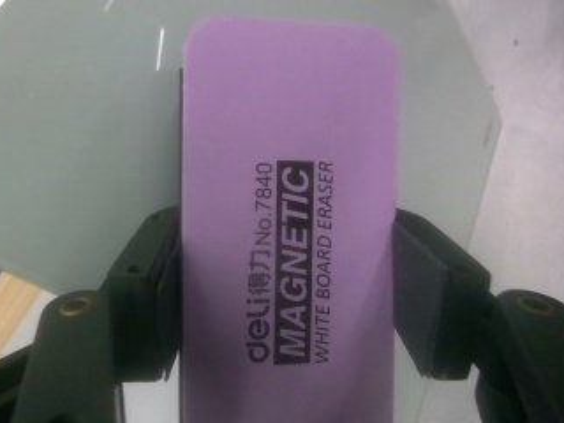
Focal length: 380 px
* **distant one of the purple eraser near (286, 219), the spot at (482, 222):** The spot at (482, 222).
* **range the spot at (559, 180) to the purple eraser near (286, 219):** 9.1 inches.
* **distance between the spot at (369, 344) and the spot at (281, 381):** 0.8 inches.
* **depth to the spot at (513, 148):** 10.3 inches.
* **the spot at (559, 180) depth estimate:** 9.6 inches.
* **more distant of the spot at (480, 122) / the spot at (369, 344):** The spot at (480, 122).
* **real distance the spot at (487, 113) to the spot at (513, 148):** 1.2 inches.
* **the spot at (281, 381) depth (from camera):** 3.1 inches.
